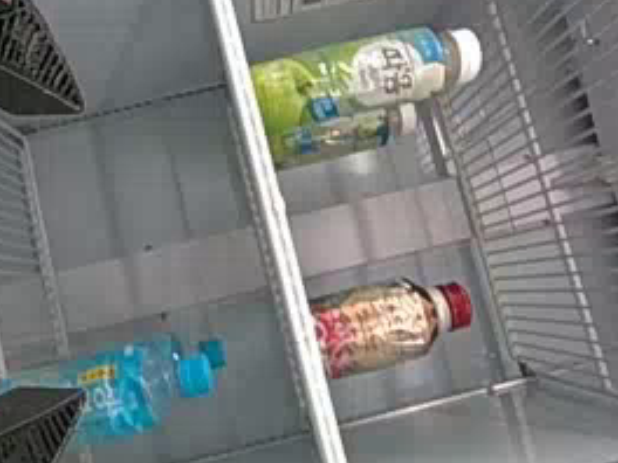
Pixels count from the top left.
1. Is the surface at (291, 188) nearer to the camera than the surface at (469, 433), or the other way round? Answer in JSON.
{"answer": "surface at (469, 433)"}
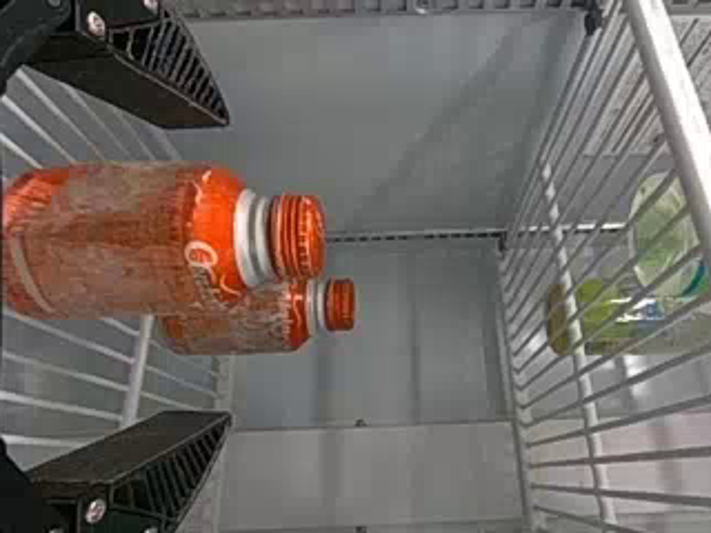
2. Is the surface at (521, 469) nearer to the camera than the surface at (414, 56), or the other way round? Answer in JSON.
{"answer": "surface at (414, 56)"}
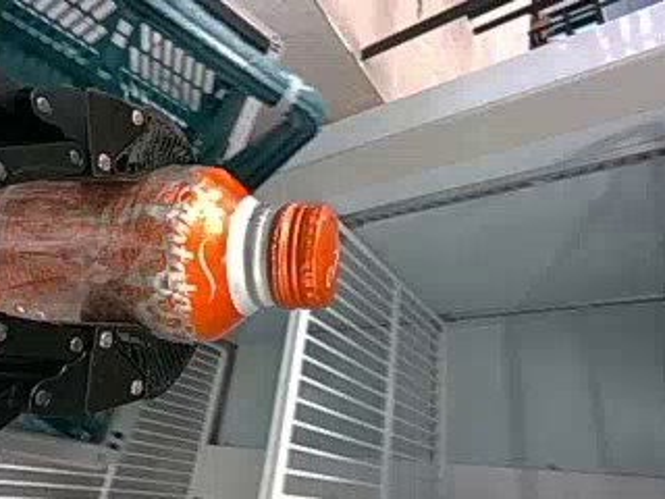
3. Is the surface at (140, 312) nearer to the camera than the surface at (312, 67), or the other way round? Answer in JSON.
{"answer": "surface at (140, 312)"}
